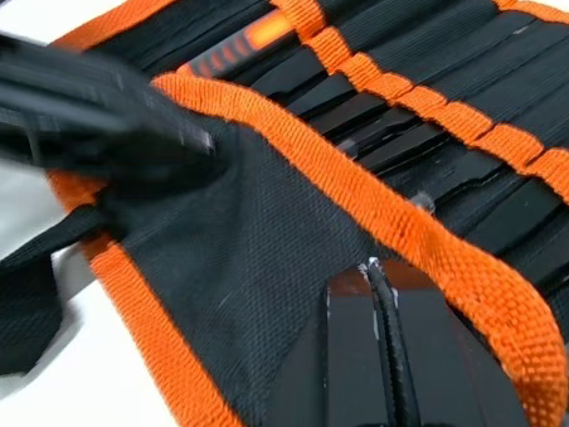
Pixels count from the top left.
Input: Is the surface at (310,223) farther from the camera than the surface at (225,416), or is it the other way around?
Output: the surface at (310,223)
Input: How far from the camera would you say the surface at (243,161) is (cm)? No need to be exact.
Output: 14 cm
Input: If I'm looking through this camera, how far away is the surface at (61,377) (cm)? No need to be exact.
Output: 12 cm
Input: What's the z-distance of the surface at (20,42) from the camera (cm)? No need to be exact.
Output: 13 cm
